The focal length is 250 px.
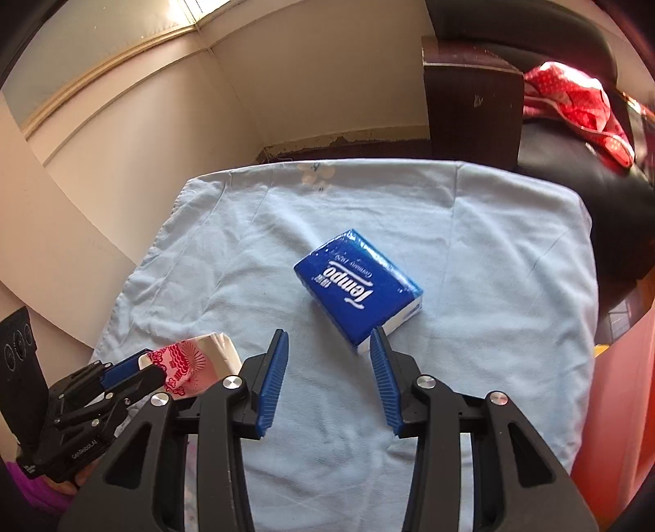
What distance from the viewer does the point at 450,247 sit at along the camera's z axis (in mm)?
177

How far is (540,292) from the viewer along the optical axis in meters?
0.130

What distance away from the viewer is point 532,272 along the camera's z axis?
0.140m

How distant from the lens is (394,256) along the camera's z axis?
189 millimetres

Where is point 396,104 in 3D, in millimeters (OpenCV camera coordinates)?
(311, -760, 952)

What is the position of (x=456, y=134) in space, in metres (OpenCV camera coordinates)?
(0.235, -0.249, 0.370)

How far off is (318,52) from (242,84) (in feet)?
1.428

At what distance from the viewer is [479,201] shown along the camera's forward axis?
184 millimetres

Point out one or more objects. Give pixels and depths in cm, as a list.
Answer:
- blue rectangular tissue pack [357, 287]: 15.2 cm
- wrinkled pale blue cloth [470, 254]: 16.7 cm

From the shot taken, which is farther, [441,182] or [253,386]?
[441,182]

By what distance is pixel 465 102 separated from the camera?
31.3cm

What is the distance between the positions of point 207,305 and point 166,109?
40.15 inches

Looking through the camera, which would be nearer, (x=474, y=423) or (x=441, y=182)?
(x=474, y=423)

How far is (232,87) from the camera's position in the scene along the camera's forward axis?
0.986 metres

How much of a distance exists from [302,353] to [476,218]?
0.564 ft

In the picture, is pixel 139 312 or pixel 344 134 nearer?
pixel 139 312

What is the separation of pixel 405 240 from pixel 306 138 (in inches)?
50.31

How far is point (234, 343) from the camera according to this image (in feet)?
0.625
